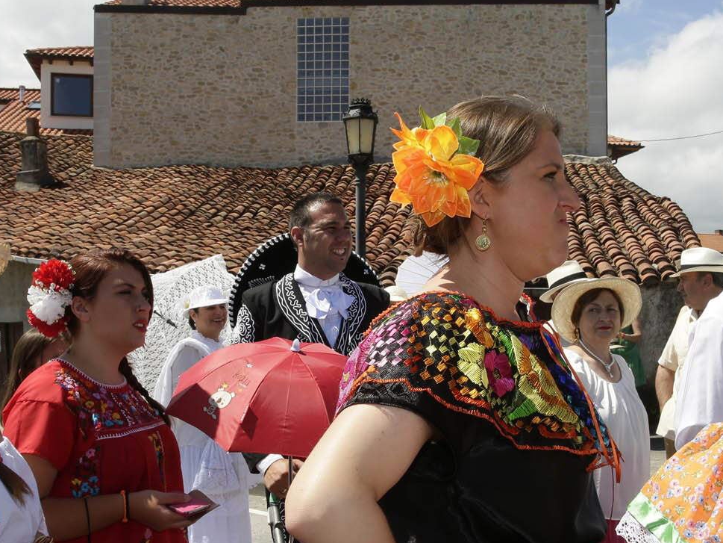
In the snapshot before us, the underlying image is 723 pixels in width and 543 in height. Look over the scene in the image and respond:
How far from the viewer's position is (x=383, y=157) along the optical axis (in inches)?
850

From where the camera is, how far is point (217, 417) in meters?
3.00

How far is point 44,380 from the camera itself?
9.44 feet

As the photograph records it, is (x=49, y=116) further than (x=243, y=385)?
Yes

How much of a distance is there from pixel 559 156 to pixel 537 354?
42cm

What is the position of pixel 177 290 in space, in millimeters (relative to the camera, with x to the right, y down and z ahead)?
(-1822, 194, 9194)

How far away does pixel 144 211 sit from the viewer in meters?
18.8

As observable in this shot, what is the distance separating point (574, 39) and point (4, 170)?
43.8 feet

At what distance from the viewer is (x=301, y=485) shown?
1517 millimetres

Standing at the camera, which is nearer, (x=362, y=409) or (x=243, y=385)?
(x=362, y=409)

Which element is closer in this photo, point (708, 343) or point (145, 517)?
point (145, 517)

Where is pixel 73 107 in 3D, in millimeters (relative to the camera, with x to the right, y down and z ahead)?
(-8564, -4818, 28060)

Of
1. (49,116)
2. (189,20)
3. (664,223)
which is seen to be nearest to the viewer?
(664,223)

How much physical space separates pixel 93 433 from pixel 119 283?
1.79 feet

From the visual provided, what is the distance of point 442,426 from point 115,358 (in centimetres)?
182

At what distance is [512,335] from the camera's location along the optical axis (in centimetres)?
174

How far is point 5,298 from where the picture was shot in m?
17.1

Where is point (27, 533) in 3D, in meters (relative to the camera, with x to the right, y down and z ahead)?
(-0.84, 0.66, 2.28)

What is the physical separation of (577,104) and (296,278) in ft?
56.9

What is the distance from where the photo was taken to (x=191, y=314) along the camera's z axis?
20.4ft

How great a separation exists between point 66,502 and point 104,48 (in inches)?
861

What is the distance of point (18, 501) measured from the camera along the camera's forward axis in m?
2.29

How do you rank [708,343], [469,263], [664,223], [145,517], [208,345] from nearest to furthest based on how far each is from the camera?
[469,263], [145,517], [708,343], [208,345], [664,223]
